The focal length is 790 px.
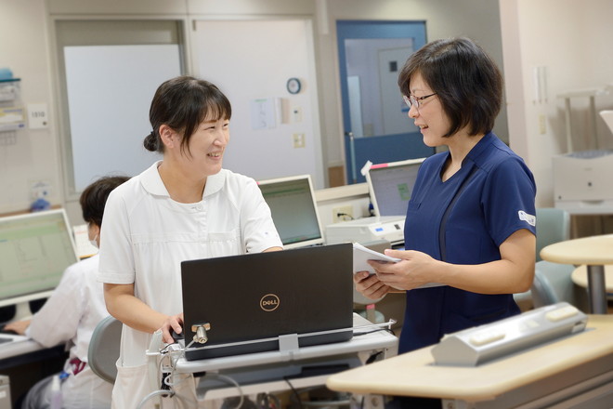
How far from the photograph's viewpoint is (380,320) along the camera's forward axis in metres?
4.16

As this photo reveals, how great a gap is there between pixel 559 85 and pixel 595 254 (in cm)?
385

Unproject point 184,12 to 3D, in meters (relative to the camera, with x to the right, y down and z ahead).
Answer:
(-0.91, -1.43, 5.87)

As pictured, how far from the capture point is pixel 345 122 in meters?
6.72

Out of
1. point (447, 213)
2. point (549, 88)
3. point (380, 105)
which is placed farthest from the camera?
point (380, 105)

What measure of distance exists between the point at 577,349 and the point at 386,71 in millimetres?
5614

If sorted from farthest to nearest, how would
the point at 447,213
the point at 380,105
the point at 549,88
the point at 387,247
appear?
the point at 380,105 → the point at 549,88 → the point at 387,247 → the point at 447,213

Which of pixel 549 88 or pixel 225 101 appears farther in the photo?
pixel 549 88

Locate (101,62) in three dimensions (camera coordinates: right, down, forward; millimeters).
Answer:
(-1461, -1010, 5602)

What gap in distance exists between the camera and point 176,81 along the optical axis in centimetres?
201

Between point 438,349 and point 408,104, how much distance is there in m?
0.67

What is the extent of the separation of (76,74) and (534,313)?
459 cm

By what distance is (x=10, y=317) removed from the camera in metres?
3.75

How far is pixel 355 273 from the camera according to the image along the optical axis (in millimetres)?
1844

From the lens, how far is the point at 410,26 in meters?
7.10

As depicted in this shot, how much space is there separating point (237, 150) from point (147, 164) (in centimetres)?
80

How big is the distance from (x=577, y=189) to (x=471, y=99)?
13.4ft

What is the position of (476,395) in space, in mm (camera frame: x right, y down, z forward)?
(272, 304, 1252)

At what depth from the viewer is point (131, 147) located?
18.8 ft

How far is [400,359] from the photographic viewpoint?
1525 mm

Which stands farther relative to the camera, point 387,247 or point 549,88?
point 549,88

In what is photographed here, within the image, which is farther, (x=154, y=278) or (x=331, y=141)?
(x=331, y=141)

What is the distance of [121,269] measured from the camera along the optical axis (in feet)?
6.59
